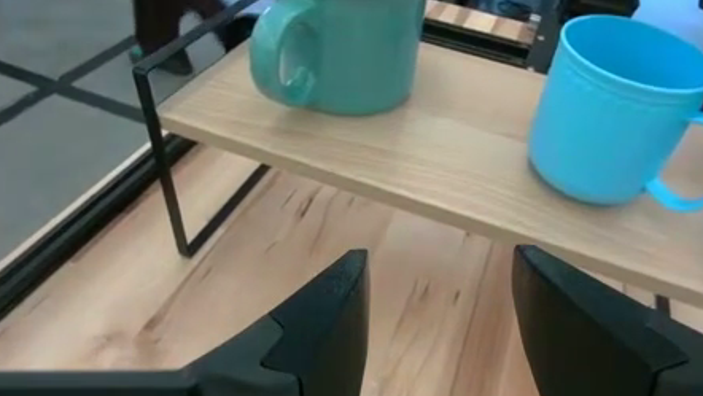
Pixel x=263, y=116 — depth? 362 mm
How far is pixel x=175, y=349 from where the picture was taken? 396 mm
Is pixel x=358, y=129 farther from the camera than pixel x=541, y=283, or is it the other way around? Pixel x=358, y=129
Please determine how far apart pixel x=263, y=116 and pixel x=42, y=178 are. 1624 mm
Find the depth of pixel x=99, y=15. 2537 mm
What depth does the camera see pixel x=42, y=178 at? 1703 mm
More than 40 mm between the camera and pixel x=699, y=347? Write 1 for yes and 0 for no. 1
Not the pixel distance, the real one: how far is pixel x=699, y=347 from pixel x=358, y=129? 308 mm
